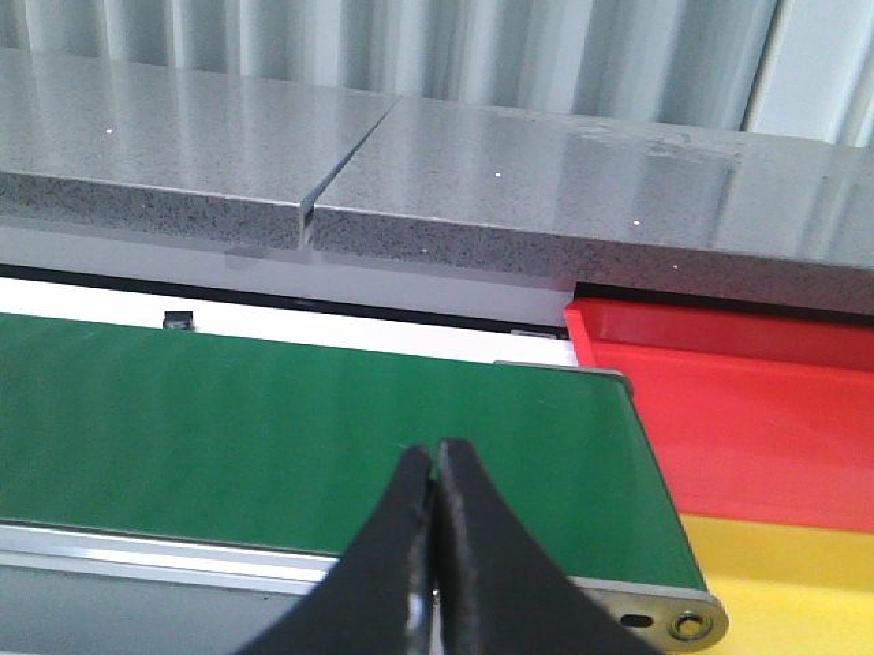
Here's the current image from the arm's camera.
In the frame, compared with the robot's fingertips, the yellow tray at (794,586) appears lower.
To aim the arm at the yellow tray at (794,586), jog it 6.9in to the right and 6.9in down.
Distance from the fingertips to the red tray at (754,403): 17.5in.
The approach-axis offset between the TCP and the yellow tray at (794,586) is 6.8in.
